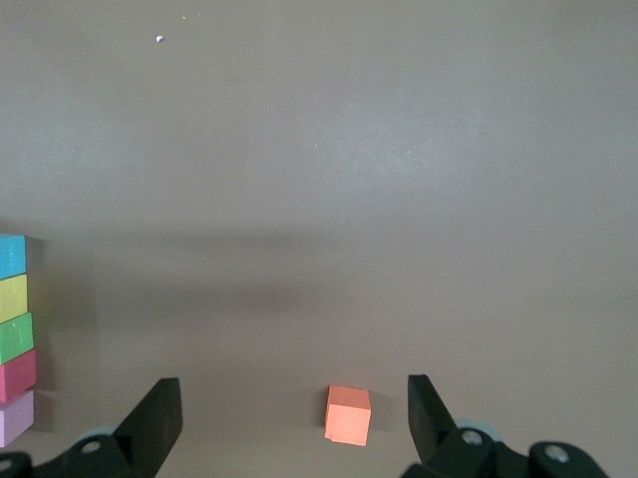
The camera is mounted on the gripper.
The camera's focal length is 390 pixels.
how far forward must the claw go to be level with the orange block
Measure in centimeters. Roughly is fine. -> Approximately 38 centimetres.
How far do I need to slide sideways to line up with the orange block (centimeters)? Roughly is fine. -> Right: 6 centimetres.
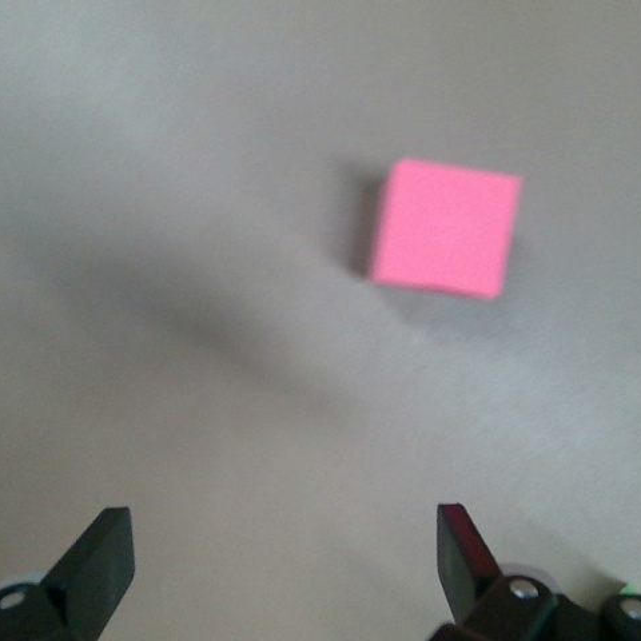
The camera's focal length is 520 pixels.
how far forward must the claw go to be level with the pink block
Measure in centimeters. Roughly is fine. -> Approximately 9 centimetres.
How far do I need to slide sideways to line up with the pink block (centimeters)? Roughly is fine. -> Right: 7 centimetres.
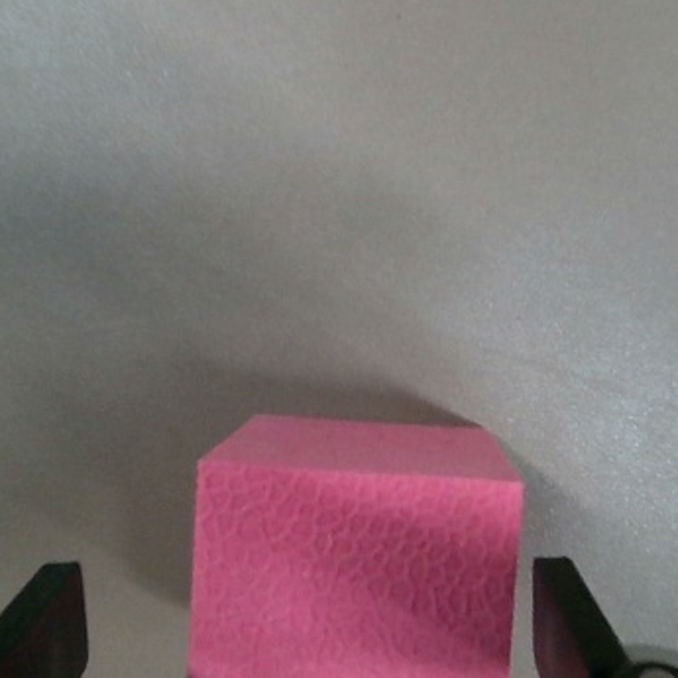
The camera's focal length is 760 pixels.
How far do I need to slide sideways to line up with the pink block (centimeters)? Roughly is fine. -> Right: 1 centimetre.
